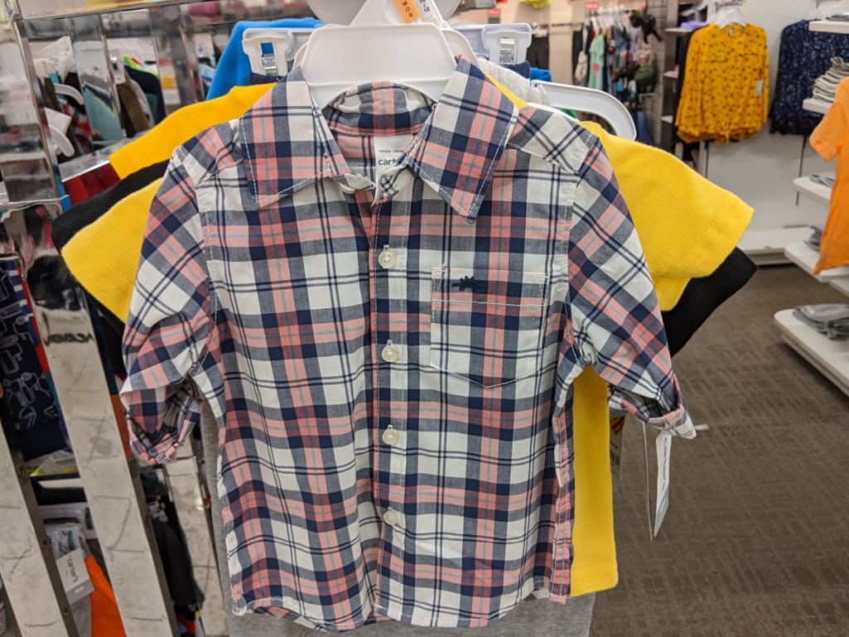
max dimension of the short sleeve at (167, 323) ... 15.5 centimeters.
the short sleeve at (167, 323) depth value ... 58.1 centimeters.
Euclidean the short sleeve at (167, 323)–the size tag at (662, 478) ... 28.5 centimeters.
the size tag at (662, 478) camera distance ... 63.1 centimeters.
